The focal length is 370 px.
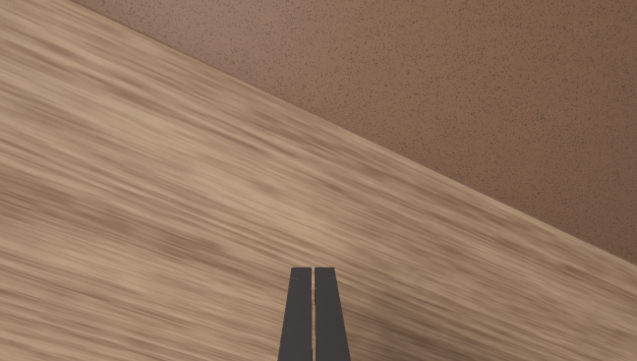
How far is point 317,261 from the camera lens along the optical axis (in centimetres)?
22.4

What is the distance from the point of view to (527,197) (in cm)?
106.4

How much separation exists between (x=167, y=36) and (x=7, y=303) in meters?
0.774

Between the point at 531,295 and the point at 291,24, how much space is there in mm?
793

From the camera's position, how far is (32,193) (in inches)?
7.68

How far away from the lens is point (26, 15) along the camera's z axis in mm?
174

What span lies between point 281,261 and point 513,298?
0.521 ft

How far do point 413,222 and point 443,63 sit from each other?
2.691ft

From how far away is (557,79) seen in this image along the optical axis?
982mm

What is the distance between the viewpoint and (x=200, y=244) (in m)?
0.213

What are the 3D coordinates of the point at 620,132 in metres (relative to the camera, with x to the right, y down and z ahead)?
(0.832, -0.130, 1.042)

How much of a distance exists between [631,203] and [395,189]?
1.251 meters

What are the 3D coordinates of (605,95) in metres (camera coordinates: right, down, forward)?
(0.761, -0.222, 1.008)

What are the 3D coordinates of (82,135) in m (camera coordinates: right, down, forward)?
(-0.123, -0.023, 0.190)

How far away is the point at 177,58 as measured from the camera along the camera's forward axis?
0.186 m

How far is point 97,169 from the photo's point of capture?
0.642ft

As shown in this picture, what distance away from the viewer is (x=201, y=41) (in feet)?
2.831
